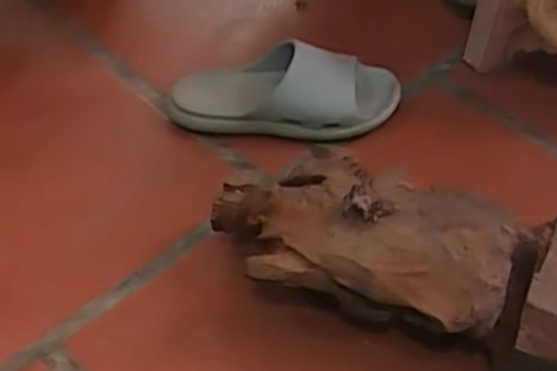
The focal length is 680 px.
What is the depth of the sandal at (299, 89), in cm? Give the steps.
Endpoints: (176, 81), (401, 98)
Physical span ≈ 24.8 cm
Span in the image = √((401 - 176)² + (98 - 81)²) = 226 px
Depth = focal length × physical span / span in the image = 680 × 24.8 / 226 = 74.6 cm
